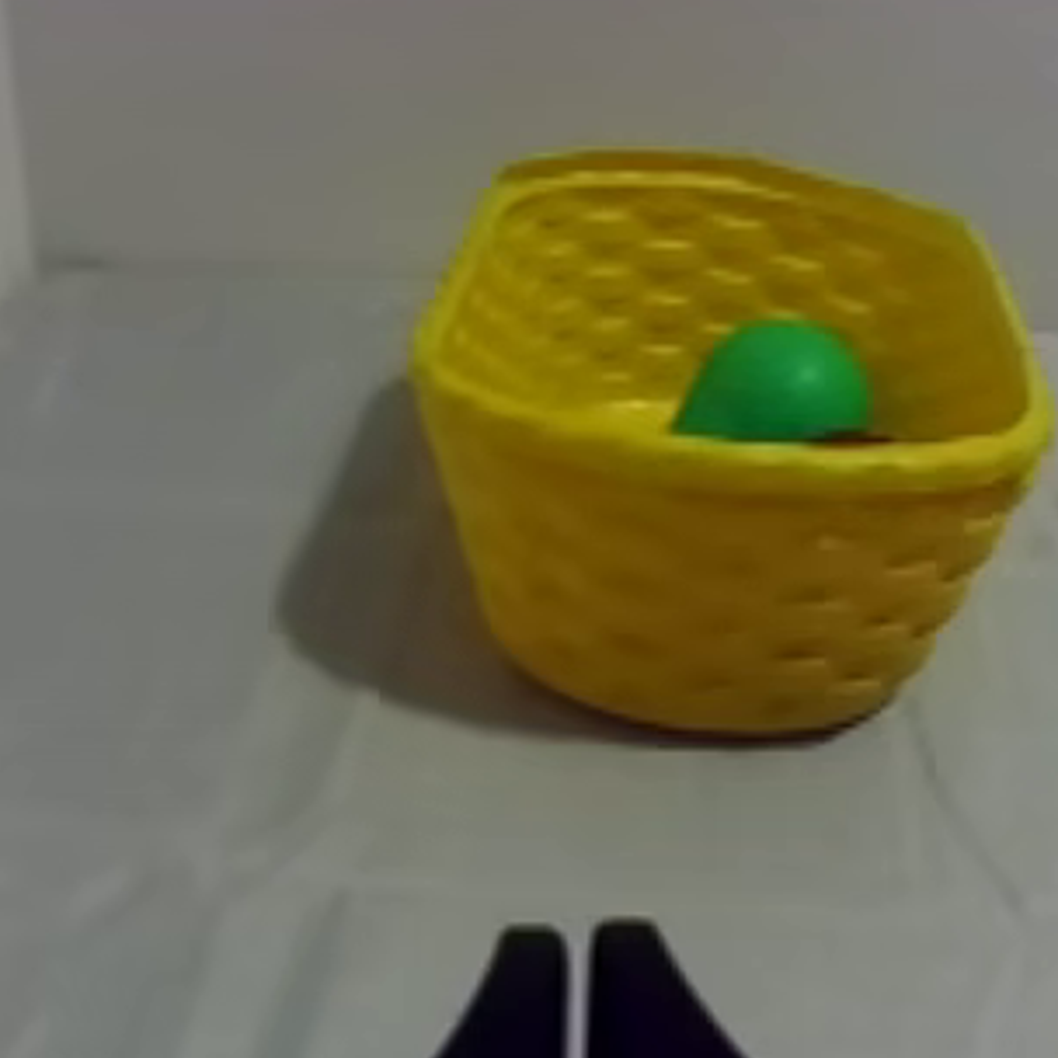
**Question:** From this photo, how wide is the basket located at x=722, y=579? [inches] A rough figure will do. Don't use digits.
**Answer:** seven inches

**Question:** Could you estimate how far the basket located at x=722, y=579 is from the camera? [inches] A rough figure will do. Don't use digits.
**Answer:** fourteen inches

